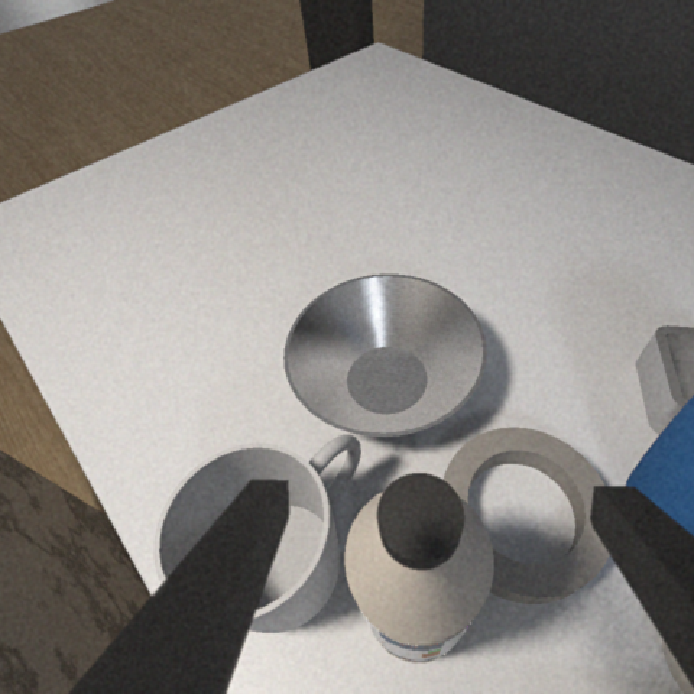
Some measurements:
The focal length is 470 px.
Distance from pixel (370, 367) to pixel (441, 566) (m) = 0.249
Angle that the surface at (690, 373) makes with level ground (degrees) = 0
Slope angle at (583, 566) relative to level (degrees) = 0
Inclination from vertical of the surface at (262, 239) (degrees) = 90
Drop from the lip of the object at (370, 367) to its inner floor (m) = 0.048
